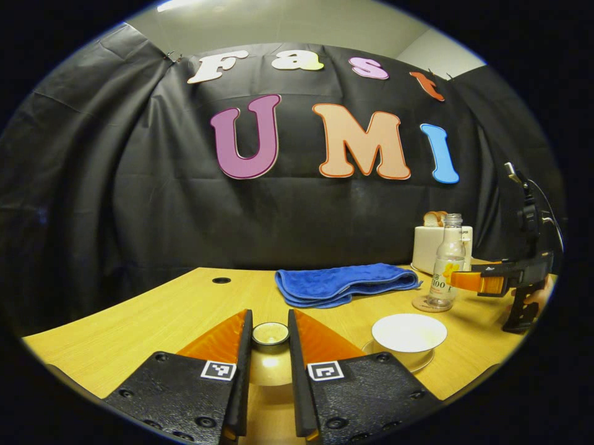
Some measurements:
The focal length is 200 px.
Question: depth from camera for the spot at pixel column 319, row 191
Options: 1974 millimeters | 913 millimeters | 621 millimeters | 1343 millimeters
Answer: 621 millimeters

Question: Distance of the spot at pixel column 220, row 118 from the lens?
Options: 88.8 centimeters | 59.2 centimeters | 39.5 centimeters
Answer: 59.2 centimeters

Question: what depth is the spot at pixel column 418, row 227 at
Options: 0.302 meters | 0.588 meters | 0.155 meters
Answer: 0.588 meters

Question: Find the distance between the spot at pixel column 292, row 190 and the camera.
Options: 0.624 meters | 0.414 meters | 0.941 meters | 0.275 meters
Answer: 0.624 meters

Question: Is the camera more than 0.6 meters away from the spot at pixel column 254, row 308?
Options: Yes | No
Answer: No

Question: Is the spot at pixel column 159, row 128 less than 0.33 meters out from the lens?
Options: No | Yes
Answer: No

